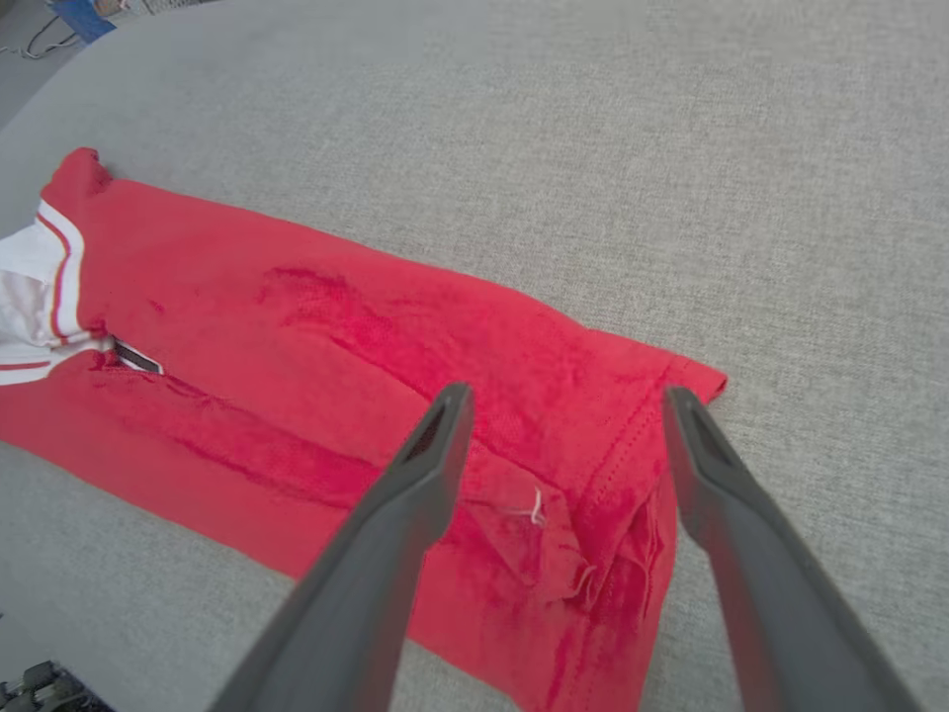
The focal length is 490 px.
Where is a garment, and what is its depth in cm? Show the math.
Pixel: (306, 334)
Opposite edges: (252, 556), (371, 249)
Apparent span = sqrt((371 - 252)**2 + (556 - 249)**2) = 329 px
True span ~ 13.4 cm
Depth = focal length * true span / apparent span = 490 * 13.4 / 329 = 20.0 cm
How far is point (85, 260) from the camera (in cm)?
26.0
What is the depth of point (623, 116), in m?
0.230
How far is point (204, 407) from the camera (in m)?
0.216
